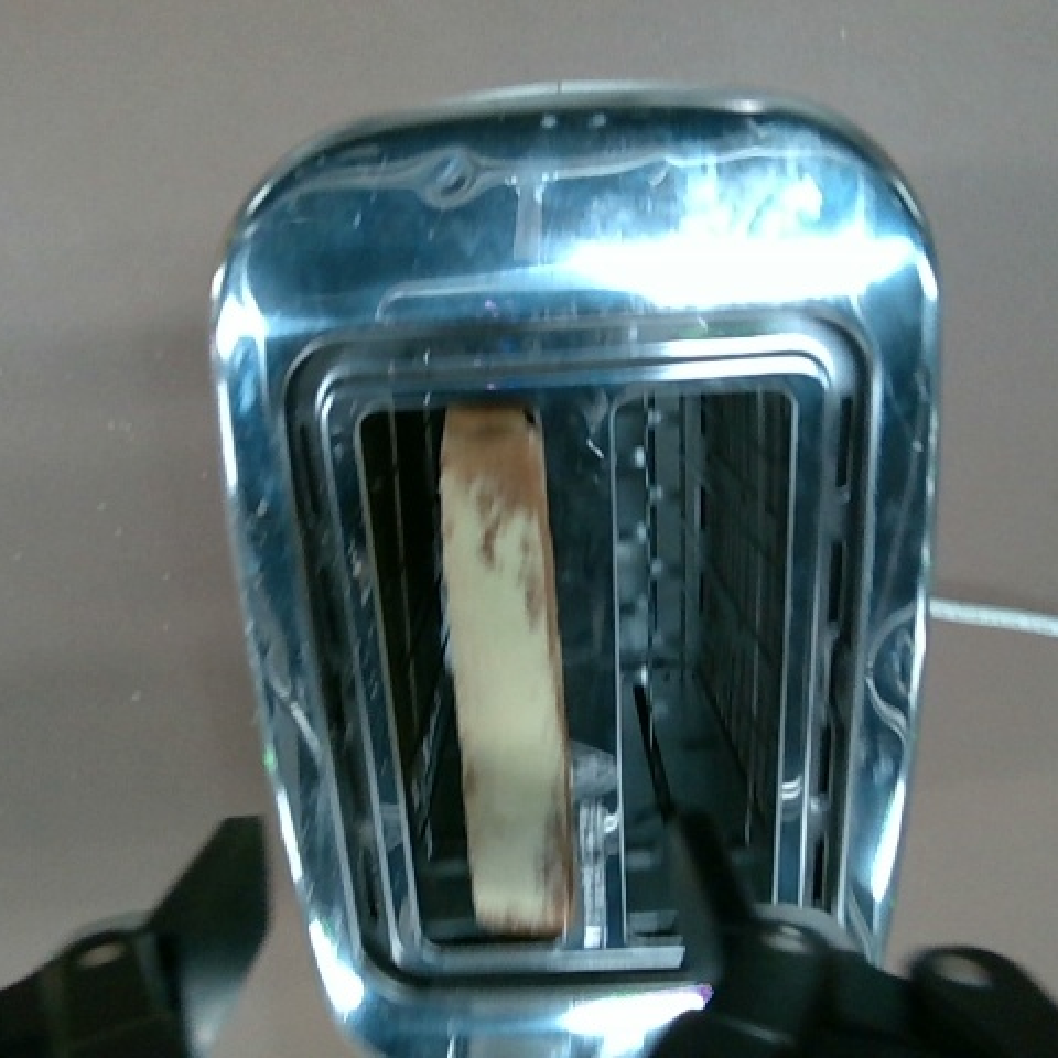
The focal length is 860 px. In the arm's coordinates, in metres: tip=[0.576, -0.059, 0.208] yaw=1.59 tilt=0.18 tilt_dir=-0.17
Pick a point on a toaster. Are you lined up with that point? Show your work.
Toaster: at (668, 285)
Going straight down, the gripper lands at: (475, 797)
Gap right in the picture ≈ 0.038 m
Gap up in the picture ≈ 0.102 m
Picture right, in the arm's axes = (cos(yaw), sin(yaw)) = (cos(1.59), sin(1.59)) = (-0.019, 1.000)
Picture up, in the arm's axes = (-sin(yaw), cos(yaw)) = (-1.000, -0.019)
Move = gap right * picture right + gap up * picture up = 0.038 * (-0.019, 1.000) + 0.102 * (-1.000, -0.019) = (-0.103, 0.036) m
Goal = tip + move = (0.576, -0.059) + (-0.103, 0.036) = (0.473, -0.023) m
Length of the move = sqrt((-0.103)^2 + 0.036^2) = 0.109 m
Lined up (within 0.02 m)? 0.109 >= 0.02, so no
